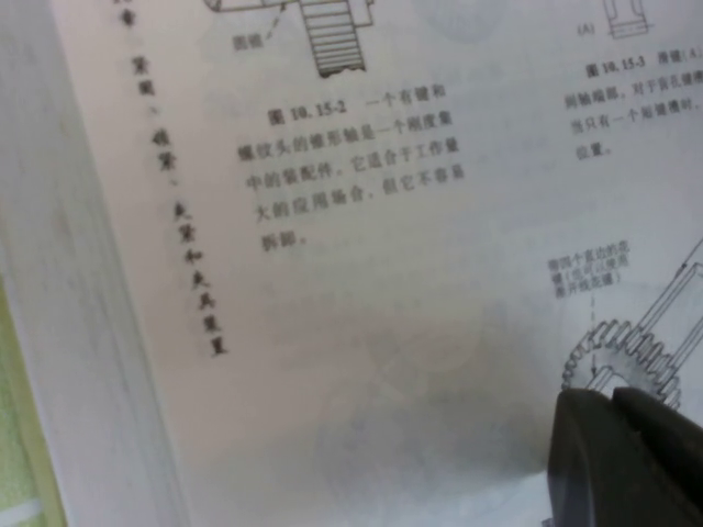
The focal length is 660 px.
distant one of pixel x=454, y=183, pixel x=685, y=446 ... pixel x=454, y=183
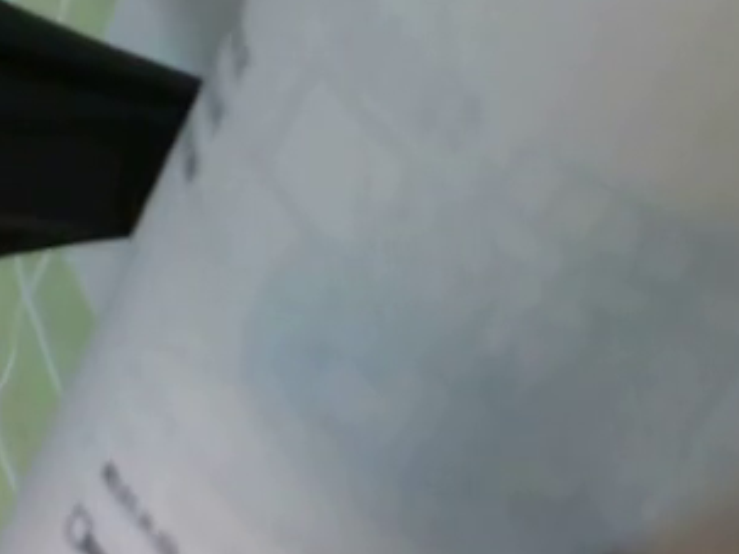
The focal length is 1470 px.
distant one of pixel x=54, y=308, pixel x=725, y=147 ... pixel x=54, y=308
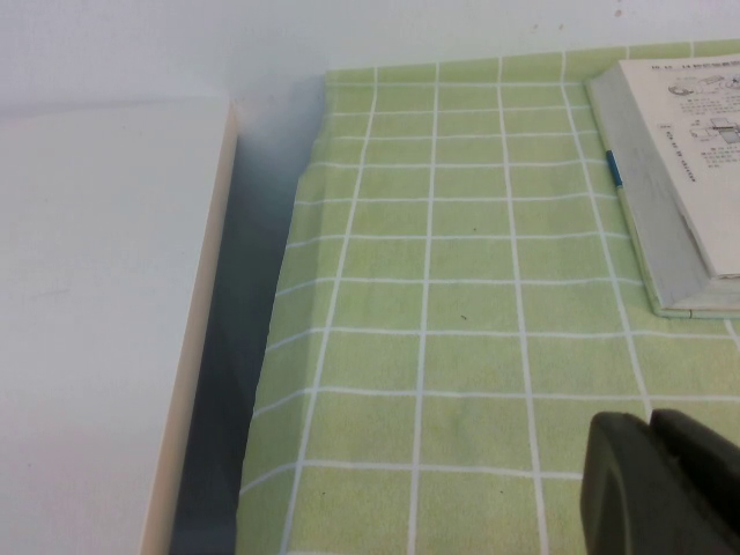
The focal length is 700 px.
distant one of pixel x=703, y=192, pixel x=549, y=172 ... pixel x=549, y=172
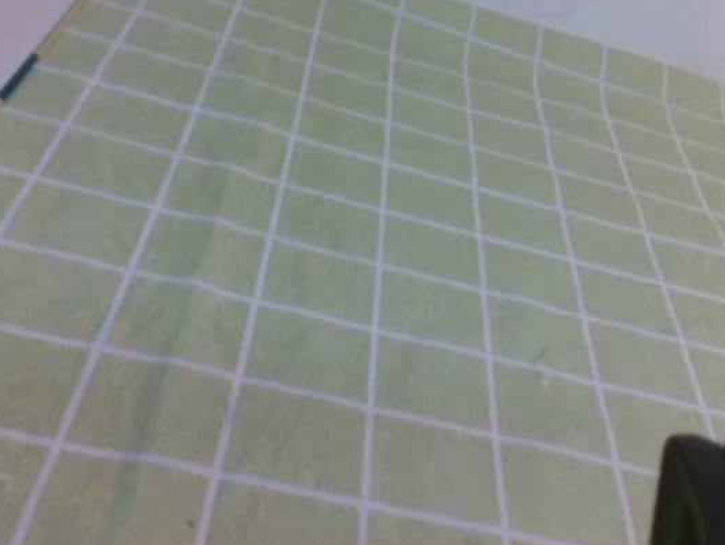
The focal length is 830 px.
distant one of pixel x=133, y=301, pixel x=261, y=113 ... pixel x=261, y=113
